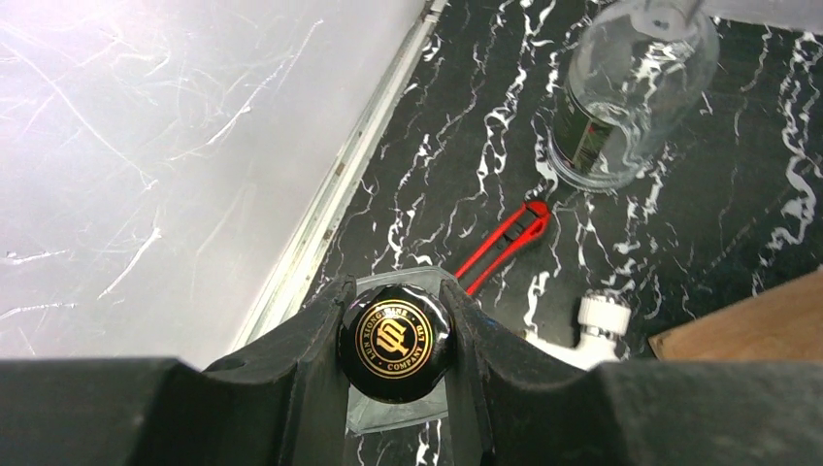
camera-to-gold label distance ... 11.1 cm
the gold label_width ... 2.0 cm
